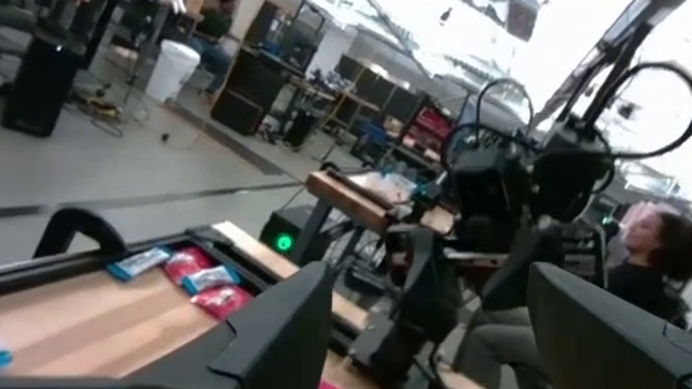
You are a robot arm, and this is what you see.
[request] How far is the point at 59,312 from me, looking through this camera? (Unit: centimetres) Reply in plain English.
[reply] It's roughly 51.1 centimeters from the lens.
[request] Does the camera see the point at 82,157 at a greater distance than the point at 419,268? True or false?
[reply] True.
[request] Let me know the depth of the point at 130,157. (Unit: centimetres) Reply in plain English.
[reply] It's about 348.2 centimeters away.
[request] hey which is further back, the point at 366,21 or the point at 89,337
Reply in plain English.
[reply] My answer is the point at 366,21.
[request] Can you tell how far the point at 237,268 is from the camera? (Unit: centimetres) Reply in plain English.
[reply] I'd say 75.4 centimeters.
